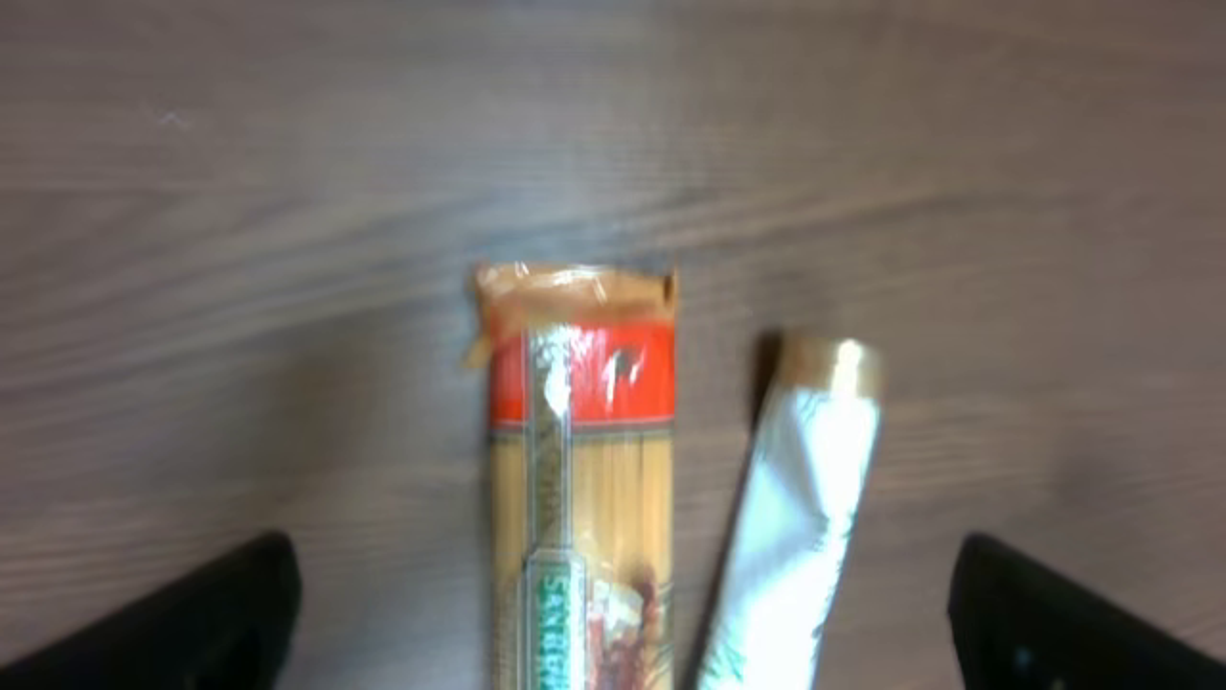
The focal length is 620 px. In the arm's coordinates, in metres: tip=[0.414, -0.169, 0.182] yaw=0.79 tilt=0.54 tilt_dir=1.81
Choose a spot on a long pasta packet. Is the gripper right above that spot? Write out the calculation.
Long pasta packet: at (571, 345)
Spot straight below the gripper: (487, 419)
Error right in the image ≈ 0.033 m
Error up in the image ≈ 0.033 m
Image right, in the arm's axes = (cos(yaw), sin(yaw)) = (cos(0.79), sin(0.79)) = (0.704, 0.710)
Image up, in the arm's axes = (-sin(yaw), cos(yaw)) = (-0.710, 0.704)
Move = error right × image right + error up × image up = 0.033 × (0.704, 0.710) + 0.033 × (-0.710, 0.704) = (0.000, 0.047) m
Goal = tip + move = (0.414, -0.169) + (0.000, 0.047) = (0.414, -0.122) m
Distance to move = √(0.000² + 0.047²) = 0.047 m
Lined up (within 0.02 m)? 0.047 ≥ 0.02, so no
